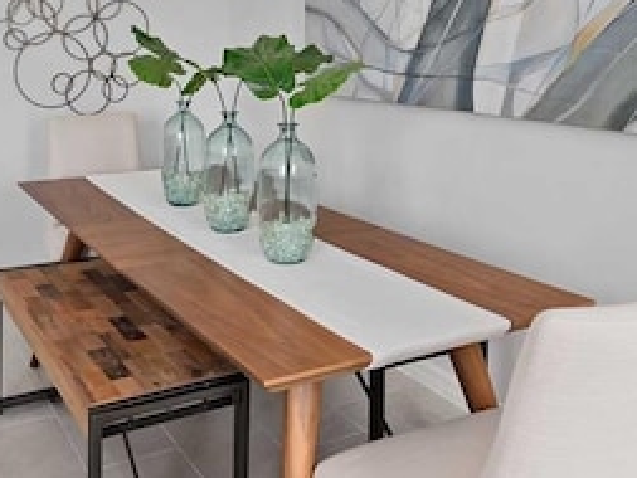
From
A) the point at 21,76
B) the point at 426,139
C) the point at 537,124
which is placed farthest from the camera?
the point at 21,76

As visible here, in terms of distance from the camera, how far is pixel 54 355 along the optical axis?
200 centimetres

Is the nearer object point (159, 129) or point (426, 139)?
point (426, 139)

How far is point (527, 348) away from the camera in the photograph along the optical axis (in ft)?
3.73

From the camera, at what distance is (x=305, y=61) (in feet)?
6.34

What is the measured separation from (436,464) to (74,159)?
2.37 meters

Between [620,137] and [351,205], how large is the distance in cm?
139

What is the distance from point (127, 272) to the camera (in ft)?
6.57

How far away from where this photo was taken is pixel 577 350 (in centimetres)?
111

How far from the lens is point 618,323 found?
1.12 meters

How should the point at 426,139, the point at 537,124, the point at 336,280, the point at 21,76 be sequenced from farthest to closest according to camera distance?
the point at 21,76, the point at 426,139, the point at 537,124, the point at 336,280

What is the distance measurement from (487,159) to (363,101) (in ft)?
2.45

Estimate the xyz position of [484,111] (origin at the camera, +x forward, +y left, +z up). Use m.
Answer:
(2.70, -0.54, 0.43)

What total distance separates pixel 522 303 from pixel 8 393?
197 cm

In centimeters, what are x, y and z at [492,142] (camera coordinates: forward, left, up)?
(273, -57, 33)

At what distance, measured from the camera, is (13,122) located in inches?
152

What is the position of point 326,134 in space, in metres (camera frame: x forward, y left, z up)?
(3.61, -0.03, 0.47)

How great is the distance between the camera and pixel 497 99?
2.65 m

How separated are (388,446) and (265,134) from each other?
2672mm

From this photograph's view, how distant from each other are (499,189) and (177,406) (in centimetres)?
138

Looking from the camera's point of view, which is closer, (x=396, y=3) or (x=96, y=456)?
(x=96, y=456)

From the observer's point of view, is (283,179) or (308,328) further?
(283,179)

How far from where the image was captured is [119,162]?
354cm
